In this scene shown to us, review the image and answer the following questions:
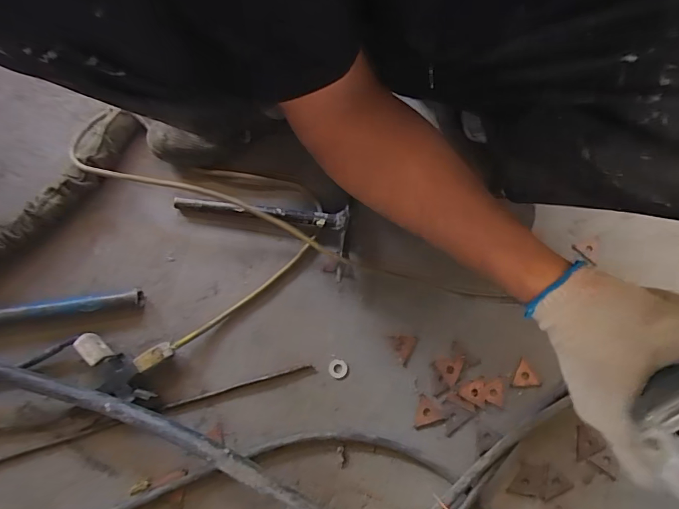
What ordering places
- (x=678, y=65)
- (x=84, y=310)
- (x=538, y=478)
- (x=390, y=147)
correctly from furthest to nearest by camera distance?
(x=84, y=310)
(x=538, y=478)
(x=390, y=147)
(x=678, y=65)

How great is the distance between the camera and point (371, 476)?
535 mm

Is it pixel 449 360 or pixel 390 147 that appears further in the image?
pixel 449 360

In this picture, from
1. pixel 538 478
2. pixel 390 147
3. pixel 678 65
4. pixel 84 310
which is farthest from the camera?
pixel 84 310

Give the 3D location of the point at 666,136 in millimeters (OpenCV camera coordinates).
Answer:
(197, -71, 249)

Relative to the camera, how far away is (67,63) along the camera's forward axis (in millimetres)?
256

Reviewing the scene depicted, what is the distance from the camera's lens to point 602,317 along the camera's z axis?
0.806 ft

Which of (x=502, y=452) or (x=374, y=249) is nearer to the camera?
(x=502, y=452)

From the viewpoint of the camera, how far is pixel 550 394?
552 millimetres

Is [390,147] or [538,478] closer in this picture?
[390,147]

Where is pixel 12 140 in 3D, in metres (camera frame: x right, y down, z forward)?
(-0.507, -0.179, 0.728)

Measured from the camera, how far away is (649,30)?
255mm

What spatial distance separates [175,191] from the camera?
0.63 meters

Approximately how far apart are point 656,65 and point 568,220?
404 mm

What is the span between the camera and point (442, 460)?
21.03 inches

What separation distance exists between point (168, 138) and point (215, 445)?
403mm

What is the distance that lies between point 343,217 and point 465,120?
0.665 ft

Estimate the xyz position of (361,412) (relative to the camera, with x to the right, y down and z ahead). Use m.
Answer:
(0.029, 0.200, 0.553)

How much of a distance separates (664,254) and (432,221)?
528 millimetres

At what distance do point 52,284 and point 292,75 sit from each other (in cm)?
50.6

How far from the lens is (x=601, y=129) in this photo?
274mm

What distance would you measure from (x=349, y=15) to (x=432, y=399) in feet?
1.48

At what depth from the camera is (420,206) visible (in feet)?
1.01
